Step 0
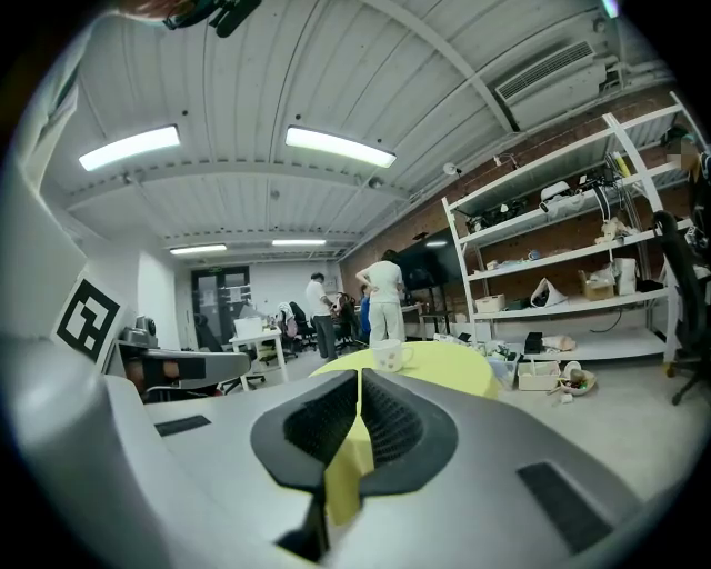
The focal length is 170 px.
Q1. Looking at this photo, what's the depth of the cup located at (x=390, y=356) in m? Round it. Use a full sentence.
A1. The camera is separated from the cup located at (x=390, y=356) by 0.5 m.

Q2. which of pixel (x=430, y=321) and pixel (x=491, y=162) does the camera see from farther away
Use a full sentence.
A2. Between pixel (x=430, y=321) and pixel (x=491, y=162), the object deeper in the scene is pixel (x=430, y=321).

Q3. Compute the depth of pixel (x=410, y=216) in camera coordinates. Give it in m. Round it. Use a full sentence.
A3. In camera coordinates, pixel (x=410, y=216) has a depth of 3.4 m.

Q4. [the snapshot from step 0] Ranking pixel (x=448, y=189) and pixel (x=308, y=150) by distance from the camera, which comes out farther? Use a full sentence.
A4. Of pixel (x=448, y=189) and pixel (x=308, y=150), the camera is farther from pixel (x=448, y=189).

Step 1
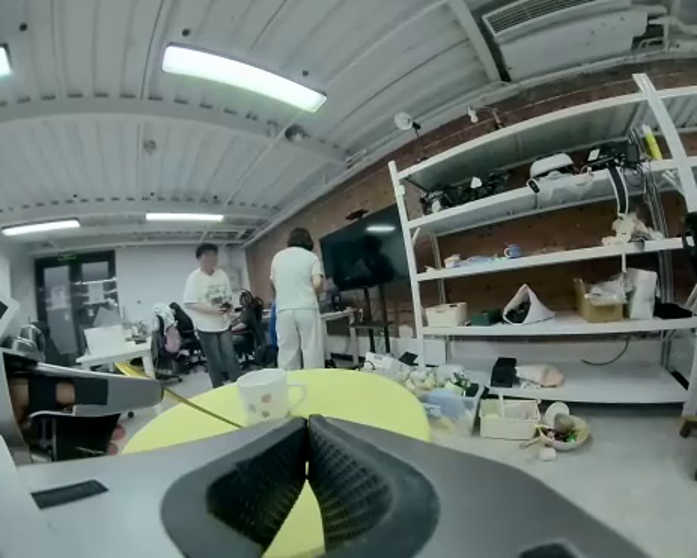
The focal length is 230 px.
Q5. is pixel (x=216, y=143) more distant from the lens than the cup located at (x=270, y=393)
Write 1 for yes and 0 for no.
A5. 1

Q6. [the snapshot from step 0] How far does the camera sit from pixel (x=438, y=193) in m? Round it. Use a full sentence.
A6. Looking through the camera, pixel (x=438, y=193) is about 2.7 m away.

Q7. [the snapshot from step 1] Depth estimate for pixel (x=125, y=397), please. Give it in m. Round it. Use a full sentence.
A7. Pixel (x=125, y=397) appears at a camera distance of 0.1 m.

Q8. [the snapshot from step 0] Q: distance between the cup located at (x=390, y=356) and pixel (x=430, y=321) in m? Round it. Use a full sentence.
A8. The real-world distance between the cup located at (x=390, y=356) and pixel (x=430, y=321) is approximately 2.9 m.

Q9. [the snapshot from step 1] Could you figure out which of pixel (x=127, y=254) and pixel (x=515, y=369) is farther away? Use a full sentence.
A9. Measured from the camera, the farther of pixel (x=127, y=254) and pixel (x=515, y=369) is pixel (x=127, y=254).

